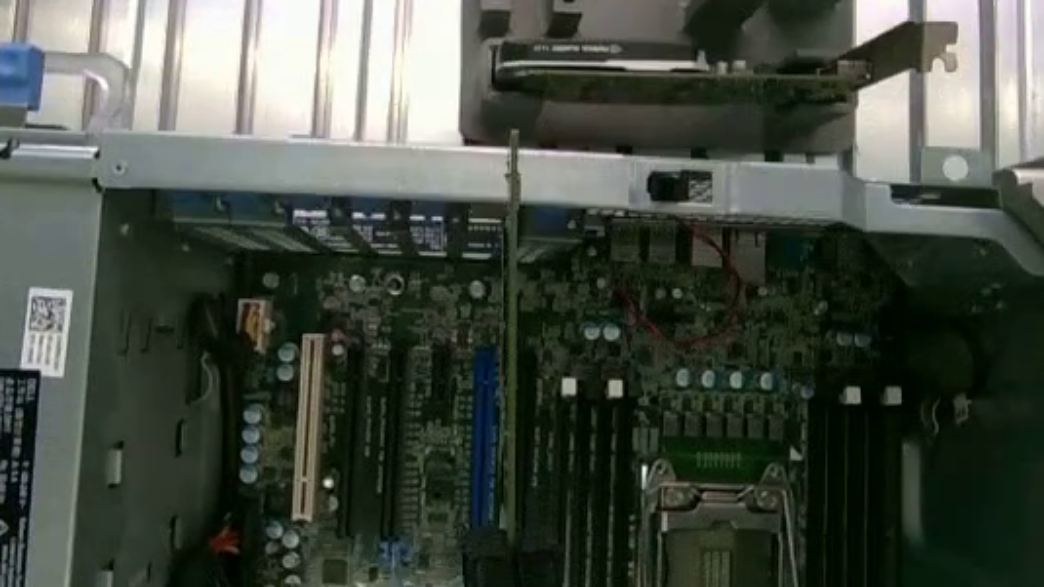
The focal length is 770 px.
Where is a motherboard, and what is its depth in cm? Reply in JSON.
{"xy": [678, 344], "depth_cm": 37.5}
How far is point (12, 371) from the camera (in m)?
0.223
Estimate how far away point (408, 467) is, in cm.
36.7
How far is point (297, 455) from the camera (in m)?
0.353
